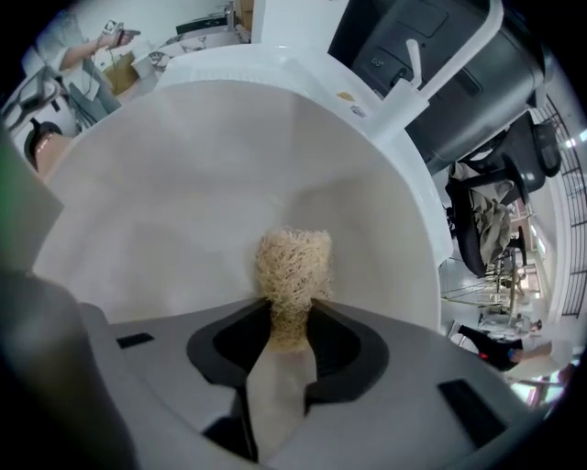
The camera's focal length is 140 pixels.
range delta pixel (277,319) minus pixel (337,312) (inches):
0.9
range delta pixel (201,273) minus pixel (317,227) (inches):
-1.3
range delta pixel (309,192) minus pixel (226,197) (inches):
0.9
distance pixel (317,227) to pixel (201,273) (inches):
4.7
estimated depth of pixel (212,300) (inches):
4.1
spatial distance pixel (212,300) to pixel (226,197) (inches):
3.7
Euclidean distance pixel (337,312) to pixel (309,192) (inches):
4.7
